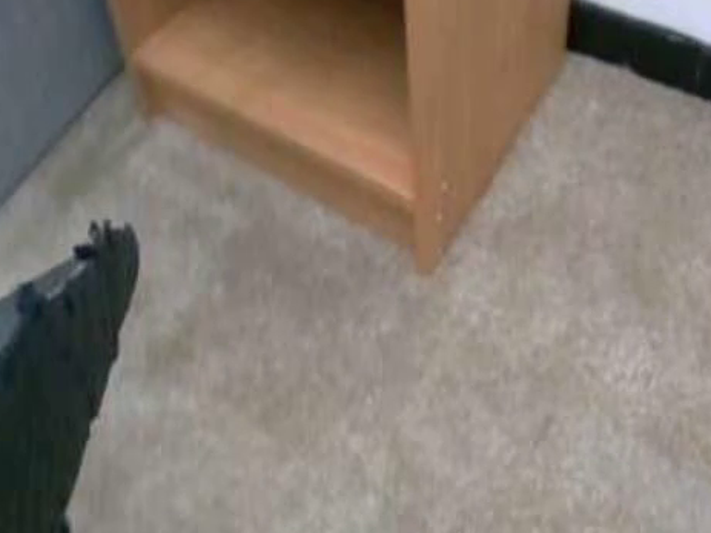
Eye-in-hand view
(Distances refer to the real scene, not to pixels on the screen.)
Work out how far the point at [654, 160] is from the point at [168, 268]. 19.7 in
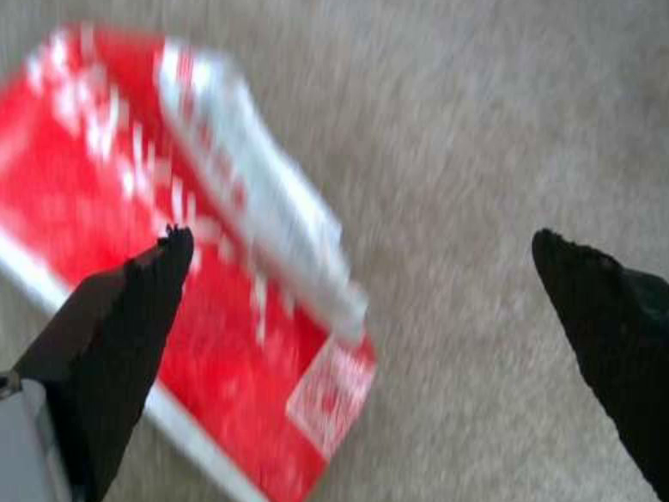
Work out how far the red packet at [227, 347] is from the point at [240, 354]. 0.2 in
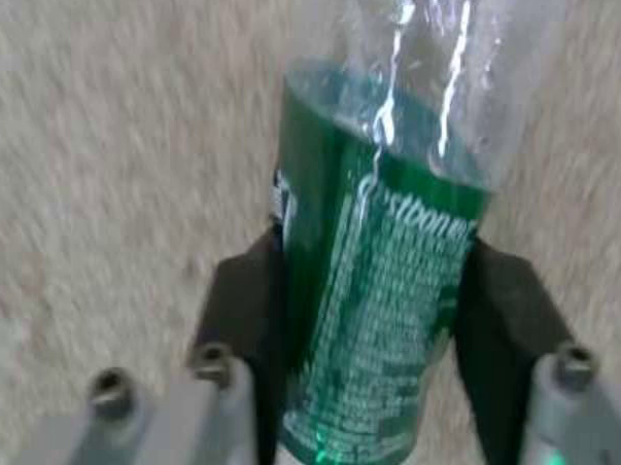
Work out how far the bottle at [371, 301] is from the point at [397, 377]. 0.6 in
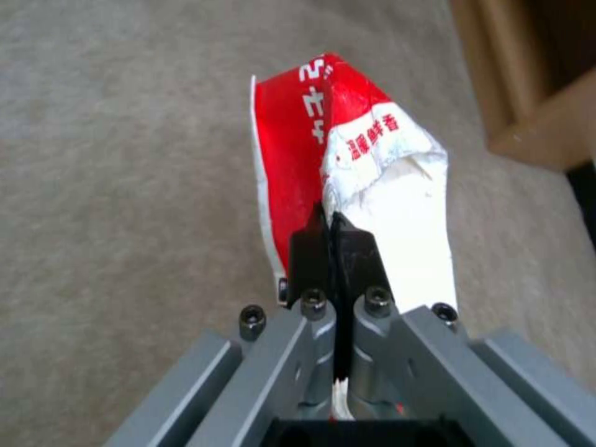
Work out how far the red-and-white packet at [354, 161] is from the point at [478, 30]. 23.1 in
